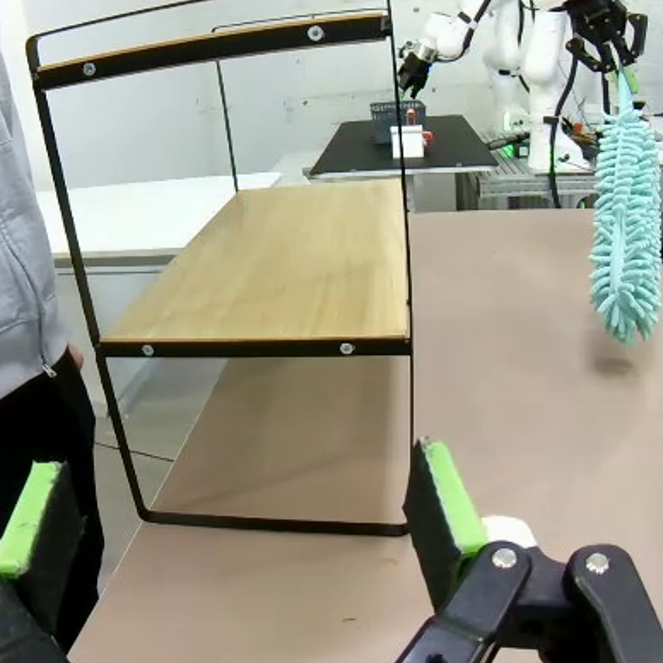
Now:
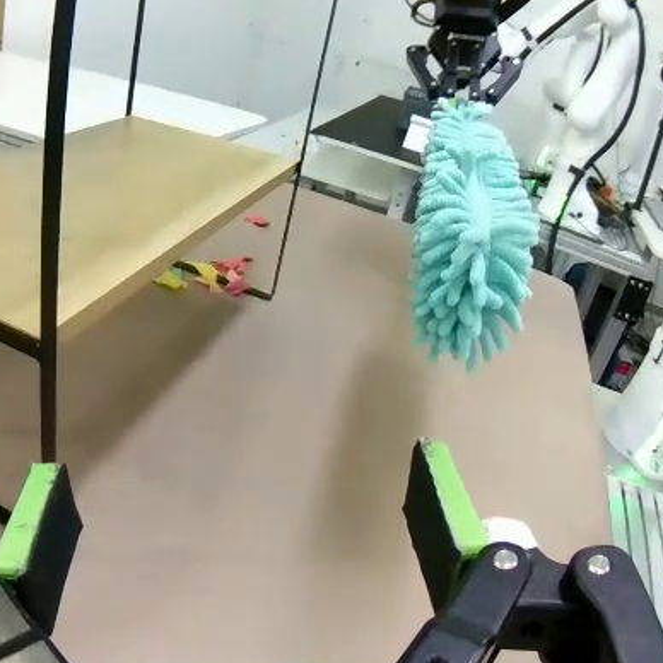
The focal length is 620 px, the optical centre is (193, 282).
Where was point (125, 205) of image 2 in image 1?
[335, 245]
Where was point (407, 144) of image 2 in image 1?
[397, 154]
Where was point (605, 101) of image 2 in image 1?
[553, 50]
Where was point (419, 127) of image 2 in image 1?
[405, 135]
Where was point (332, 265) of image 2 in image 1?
[431, 263]
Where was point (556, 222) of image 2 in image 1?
[550, 172]
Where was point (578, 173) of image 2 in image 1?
[552, 121]
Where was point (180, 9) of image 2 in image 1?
[137, 106]
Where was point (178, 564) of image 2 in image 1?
[504, 501]
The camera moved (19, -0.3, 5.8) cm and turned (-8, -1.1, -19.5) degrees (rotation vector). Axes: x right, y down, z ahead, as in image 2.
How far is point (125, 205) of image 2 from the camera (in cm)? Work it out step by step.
Match in image 1: (335, 245)
Lens distortion: small
With the camera's turn undone = (335, 245) rotated by (8, 1.1, 19.5) degrees = (368, 211)
Parallax in x = 368 - 125 = 243 px
Pixels from centre = 368 - 193 = 175 px
Depth = (focal length · move right - pixels from centre · move ahead) / parallax = (620 · 19 - 175 · 5.8) / 243 = (11780 - 1015) / 243 = 10765 / 243 = 44.3 cm
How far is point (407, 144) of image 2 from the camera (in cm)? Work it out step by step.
Match in image 1: (397, 154)
Lens distortion: too large to triangulate
Depth ≈ 178.0 cm
